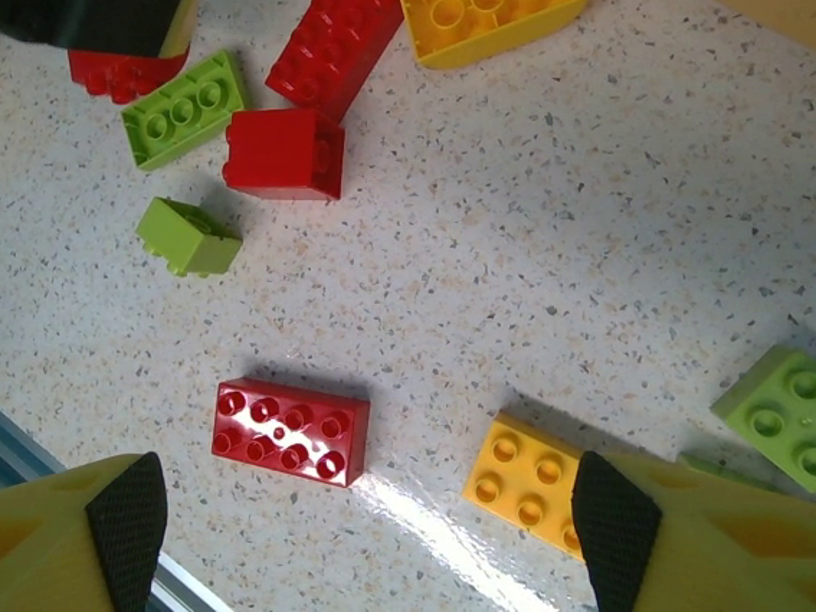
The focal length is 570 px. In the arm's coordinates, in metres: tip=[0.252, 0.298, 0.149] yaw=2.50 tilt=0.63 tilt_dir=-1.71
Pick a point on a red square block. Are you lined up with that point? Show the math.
Red square block: at (302, 432)
Where the gripper would land if lowered vertically: (482, 386)
Gap right in the image ~ -0.070 m
Gap up in the image ~ -0.018 m
Image right, in the arm's axes = (cos(yaw), sin(yaw)) = (cos(2.50), sin(2.50)) = (-0.801, 0.598)
Image up, in the arm's axes = (-sin(yaw), cos(yaw)) = (-0.598, -0.801)
Move = gap right * image right + gap up * image up = -0.070 * (-0.801, 0.598) + (-0.018) * (-0.598, -0.801) = (0.067, -0.027) m
New position = tip + move = (0.252, 0.298) + (0.067, -0.027) = (0.319, 0.271) m
Distance to move = sqrt(0.067**2 + (-0.027)**2) = 0.072 m
Lined up (within 0.02 m)? 0.072 >= 0.02, so no
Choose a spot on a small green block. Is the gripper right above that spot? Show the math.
Small green block: at (190, 108)
Where the gripper would land if lowered vertically: (482, 386)
Gap right in the image ~ -0.132 m
Gap up in the image ~ 0.126 m
Image right, in the arm's axes = (cos(yaw), sin(yaw)) = (cos(2.50), sin(2.50)) = (-0.801, 0.598)
Image up, in the arm's axes = (-sin(yaw), cos(yaw)) = (-0.598, -0.801)
Move = gap right * image right + gap up * image up = -0.132 * (-0.801, 0.598) + 0.126 * (-0.598, -0.801) = (0.030, -0.180) m
New position = tip + move = (0.252, 0.298) + (0.030, -0.180) = (0.282, 0.118) m
Distance to move = sqrt(0.030**2 + (-0.180)**2) = 0.182 m
Lined up (within 0.02 m)? 0.182 >= 0.02, so no
